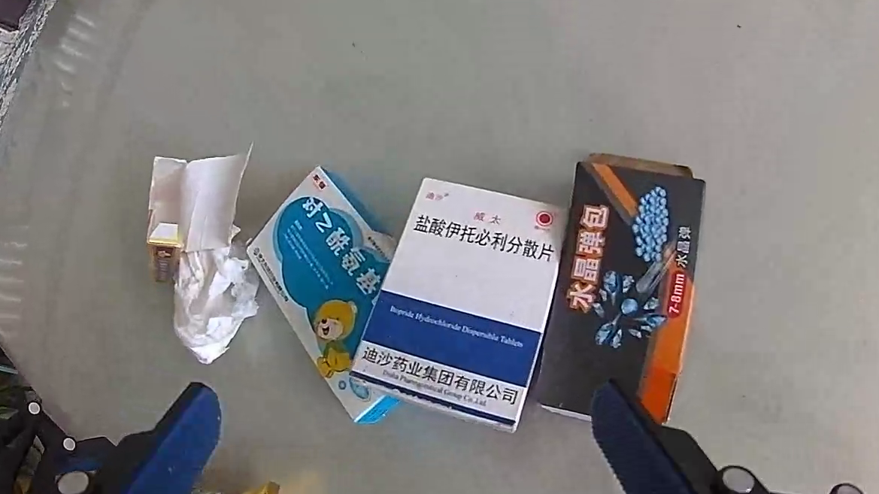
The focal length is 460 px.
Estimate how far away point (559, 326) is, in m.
0.157
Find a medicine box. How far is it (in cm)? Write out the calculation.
Pixel: (453, 336)
Opposite edges: (386, 277), (545, 321)
Size in the image = sqrt((545 - 386)**2 + (321 - 277)**2) = 165 px
Physical size ~ 5.9 cm
Distance from the camera = focal length * physical size / size in the image = 460 * 5.9 / 165 = 16.4 cm
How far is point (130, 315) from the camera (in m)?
0.304
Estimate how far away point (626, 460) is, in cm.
8.9
